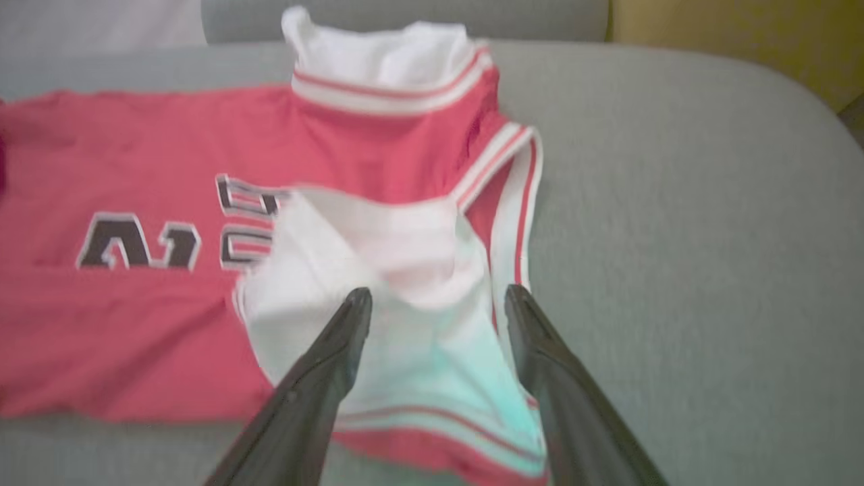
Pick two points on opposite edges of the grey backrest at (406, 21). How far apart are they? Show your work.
Physical span ≈ 54.8 cm
Edges: (203, 21), (607, 21)
Span in pixels = 607 − 203 = 404 px
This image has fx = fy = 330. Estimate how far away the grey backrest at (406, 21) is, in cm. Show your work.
Depth = focal length × physical span / span in pixels = 330 × 54.8 / 404 = 44.8 cm
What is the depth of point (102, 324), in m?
0.183
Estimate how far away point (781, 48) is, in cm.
33.3
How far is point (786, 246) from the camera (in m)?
0.195
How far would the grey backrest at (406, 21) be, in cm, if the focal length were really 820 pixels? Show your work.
Depth = focal length × physical span / span in pixels = 820 × 54.8 / 404 = 111.2 cm
